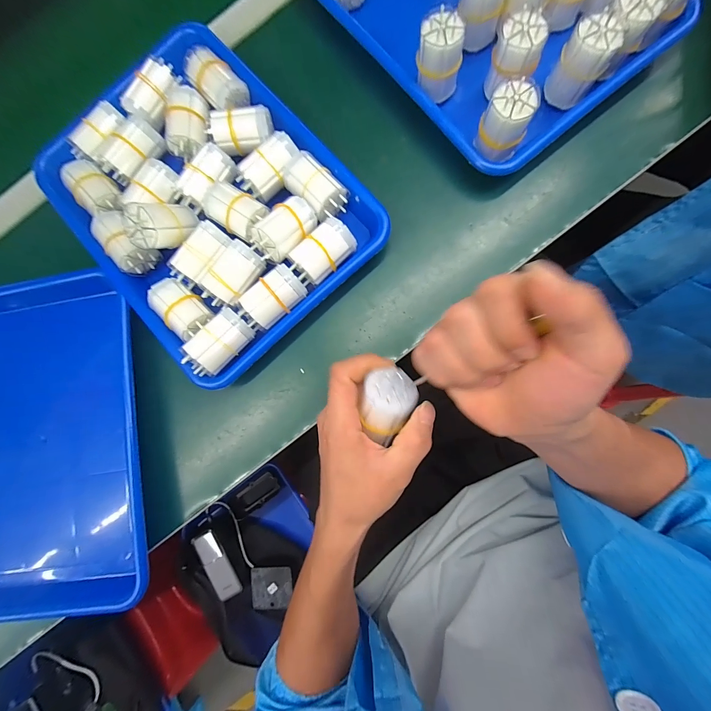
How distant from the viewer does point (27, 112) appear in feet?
3.361

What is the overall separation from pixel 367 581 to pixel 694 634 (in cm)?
31.5

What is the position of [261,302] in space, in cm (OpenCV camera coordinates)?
(-8.7, -4.9, 29.5)

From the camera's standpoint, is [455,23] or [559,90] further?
[559,90]

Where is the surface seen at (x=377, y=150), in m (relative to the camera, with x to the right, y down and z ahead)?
(0.023, -0.217, 0.338)

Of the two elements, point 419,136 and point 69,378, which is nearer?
point 419,136

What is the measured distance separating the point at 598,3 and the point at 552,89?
0.301 feet

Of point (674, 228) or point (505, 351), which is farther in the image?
point (674, 228)

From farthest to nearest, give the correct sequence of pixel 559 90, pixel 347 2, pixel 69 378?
pixel 69 378 > pixel 347 2 > pixel 559 90

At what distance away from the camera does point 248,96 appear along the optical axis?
1.104ft

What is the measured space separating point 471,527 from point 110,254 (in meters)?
0.485

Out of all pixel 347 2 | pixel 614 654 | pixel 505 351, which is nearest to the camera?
pixel 505 351

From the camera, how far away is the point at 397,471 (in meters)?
0.224

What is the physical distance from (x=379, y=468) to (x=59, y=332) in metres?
0.527

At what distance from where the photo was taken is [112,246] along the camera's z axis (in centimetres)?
31.5

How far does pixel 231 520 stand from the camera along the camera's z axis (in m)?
0.646

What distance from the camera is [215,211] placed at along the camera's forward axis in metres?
0.310

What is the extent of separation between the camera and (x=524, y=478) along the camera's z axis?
0.390 metres

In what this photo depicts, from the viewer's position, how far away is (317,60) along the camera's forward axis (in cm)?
35.6

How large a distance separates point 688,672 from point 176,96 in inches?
22.36

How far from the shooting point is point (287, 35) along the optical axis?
36.4cm

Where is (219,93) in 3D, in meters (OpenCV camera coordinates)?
(-0.135, -0.261, 0.319)

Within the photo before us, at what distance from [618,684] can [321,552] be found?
7.86 inches
